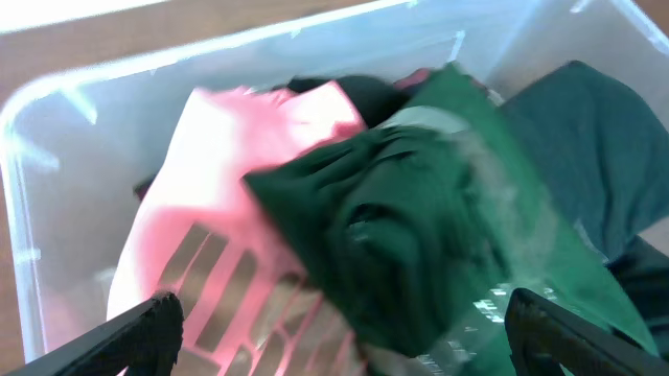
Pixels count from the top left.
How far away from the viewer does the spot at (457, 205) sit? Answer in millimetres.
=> 140 mm
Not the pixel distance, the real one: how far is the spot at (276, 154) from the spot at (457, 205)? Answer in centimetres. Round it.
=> 8 cm
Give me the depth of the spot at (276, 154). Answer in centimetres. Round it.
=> 16 cm
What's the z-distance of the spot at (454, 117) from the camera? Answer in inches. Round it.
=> 6 in
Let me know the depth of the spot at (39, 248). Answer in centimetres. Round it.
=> 14 cm
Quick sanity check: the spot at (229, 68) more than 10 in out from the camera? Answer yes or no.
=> no
